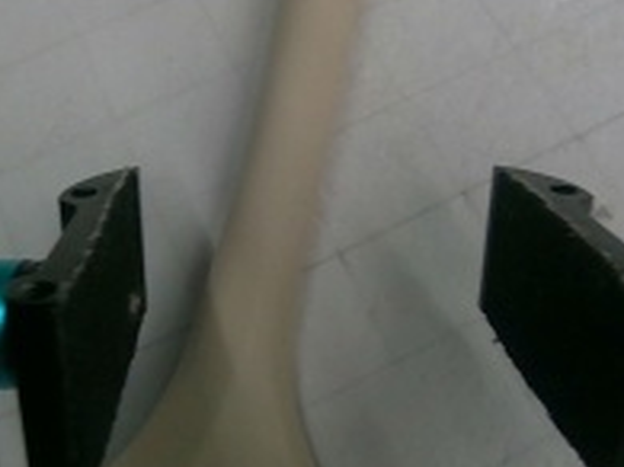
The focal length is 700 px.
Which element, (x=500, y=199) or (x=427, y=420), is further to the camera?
(x=427, y=420)

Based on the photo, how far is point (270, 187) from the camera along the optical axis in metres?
0.117

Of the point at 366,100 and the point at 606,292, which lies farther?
the point at 366,100

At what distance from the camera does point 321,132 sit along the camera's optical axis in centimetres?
12.2

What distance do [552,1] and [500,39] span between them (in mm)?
13

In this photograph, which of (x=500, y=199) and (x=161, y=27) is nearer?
(x=500, y=199)

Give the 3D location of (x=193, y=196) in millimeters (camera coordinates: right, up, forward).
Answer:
(-21, 6, 119)

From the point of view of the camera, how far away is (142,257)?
111 millimetres

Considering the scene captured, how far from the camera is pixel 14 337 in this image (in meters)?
0.065

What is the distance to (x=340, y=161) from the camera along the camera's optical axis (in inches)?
4.80

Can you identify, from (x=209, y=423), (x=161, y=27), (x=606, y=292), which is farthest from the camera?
(x=161, y=27)

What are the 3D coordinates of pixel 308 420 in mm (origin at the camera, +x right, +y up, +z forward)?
(-1, -29, 110)

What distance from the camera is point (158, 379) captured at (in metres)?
0.111

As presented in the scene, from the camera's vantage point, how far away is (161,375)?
111 mm

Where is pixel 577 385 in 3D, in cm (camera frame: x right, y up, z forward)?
(2.8, -1.6, 7.9)

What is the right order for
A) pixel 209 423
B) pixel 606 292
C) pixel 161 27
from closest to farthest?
1. pixel 606 292
2. pixel 209 423
3. pixel 161 27

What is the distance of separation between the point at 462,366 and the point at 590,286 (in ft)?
0.139

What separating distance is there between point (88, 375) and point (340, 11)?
0.282 ft

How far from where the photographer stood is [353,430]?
110 millimetres

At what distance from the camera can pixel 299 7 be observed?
0.129m

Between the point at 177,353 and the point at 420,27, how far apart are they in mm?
74

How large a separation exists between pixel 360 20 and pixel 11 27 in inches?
2.61

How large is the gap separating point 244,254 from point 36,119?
4.6 cm
